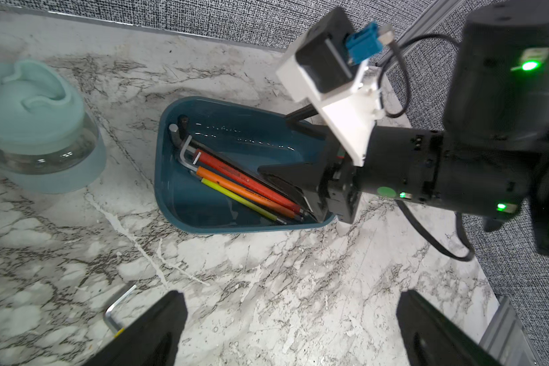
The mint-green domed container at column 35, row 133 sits twenty-one centimetres from the gripper's fingertips.
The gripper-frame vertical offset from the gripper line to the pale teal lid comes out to six centimetres up.
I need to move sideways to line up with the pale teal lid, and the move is nineteen centimetres left.
